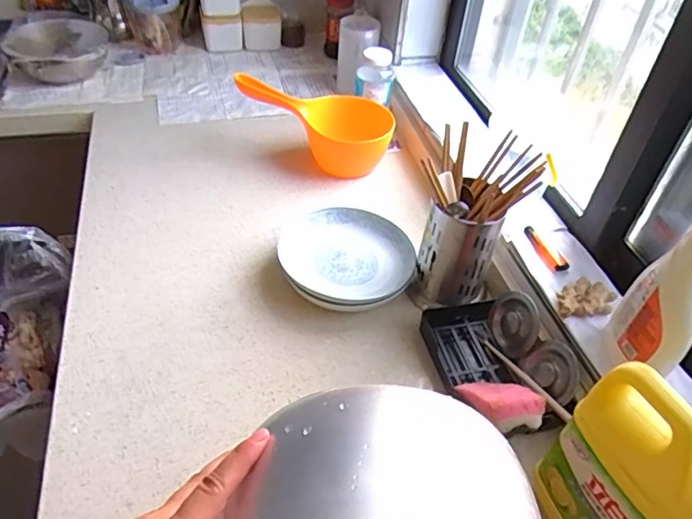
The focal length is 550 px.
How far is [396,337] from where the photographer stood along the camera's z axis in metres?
0.744

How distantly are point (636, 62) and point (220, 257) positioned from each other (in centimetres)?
71.3

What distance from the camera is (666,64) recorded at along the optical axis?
24.32 inches

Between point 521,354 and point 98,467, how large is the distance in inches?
20.30

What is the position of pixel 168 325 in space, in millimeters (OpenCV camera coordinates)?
(-242, 90, 747)

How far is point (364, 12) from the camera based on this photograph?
4.298 ft

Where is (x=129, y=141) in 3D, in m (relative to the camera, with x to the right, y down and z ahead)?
(-0.413, -0.225, 1.046)

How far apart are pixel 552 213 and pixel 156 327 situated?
0.596m

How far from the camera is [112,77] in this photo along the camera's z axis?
126.2 cm

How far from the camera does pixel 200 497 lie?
0.292 m

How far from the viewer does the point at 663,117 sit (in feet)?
2.082

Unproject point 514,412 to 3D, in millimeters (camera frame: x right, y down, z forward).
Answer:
(179, 162, 582)

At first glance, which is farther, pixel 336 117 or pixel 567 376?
pixel 336 117

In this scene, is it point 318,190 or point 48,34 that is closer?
point 318,190

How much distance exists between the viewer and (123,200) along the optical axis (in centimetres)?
92.7

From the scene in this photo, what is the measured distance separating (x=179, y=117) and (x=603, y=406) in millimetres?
982

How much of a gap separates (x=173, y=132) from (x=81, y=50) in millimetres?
345

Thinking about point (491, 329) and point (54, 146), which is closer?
point (491, 329)

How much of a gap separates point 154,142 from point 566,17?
2.693 ft

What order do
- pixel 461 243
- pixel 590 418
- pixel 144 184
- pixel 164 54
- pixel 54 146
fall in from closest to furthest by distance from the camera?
pixel 590 418 → pixel 461 243 → pixel 144 184 → pixel 54 146 → pixel 164 54

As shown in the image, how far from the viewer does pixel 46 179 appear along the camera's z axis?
119.1 cm

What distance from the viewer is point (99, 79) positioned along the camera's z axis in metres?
1.234

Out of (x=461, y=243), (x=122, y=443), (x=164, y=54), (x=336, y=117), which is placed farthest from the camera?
(x=164, y=54)
